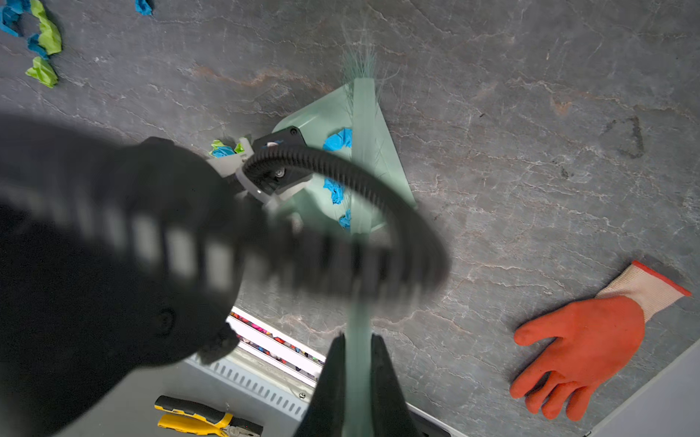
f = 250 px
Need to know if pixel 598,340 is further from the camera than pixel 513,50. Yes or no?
Yes
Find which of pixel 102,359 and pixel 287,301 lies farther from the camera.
Pixel 287,301
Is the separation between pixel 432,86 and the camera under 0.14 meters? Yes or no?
No
